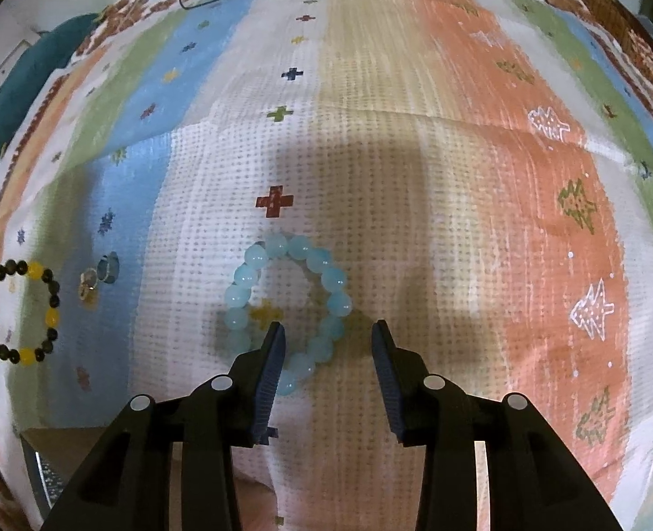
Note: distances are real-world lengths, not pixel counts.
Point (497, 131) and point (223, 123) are 18 centimetres apart.
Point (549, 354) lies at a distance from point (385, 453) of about 10 centimetres.
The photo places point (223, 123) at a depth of 16 centimetres.
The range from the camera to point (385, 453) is 10 centimetres.
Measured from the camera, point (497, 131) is 14 centimetres away.
